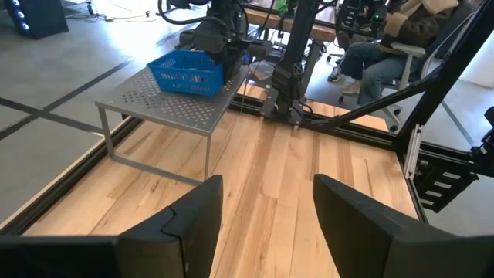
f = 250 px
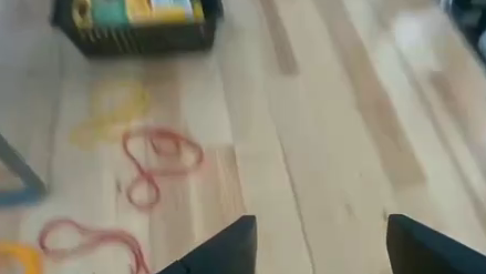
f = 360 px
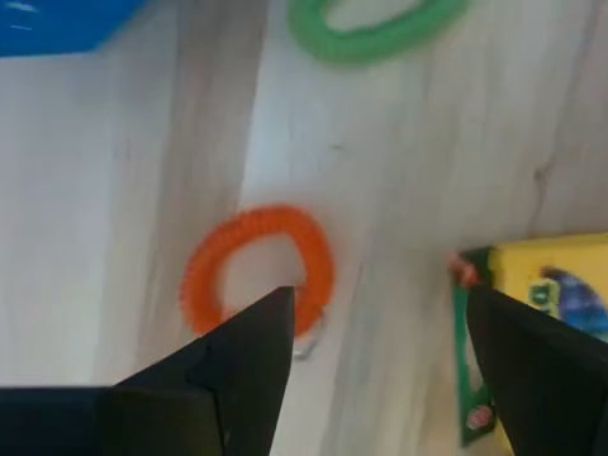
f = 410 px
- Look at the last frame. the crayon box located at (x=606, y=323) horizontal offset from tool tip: 7 cm to the right
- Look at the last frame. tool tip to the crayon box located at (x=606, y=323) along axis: 2 cm
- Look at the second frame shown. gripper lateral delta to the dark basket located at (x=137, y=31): 16 cm to the left
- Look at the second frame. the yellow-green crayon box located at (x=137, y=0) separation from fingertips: 37 cm
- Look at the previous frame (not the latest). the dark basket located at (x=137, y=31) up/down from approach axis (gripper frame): 6 cm up
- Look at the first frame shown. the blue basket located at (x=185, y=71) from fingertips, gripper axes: 13 cm to the left, then 2 cm up, then 41 cm forward
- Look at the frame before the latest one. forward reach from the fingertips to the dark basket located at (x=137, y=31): 27 cm
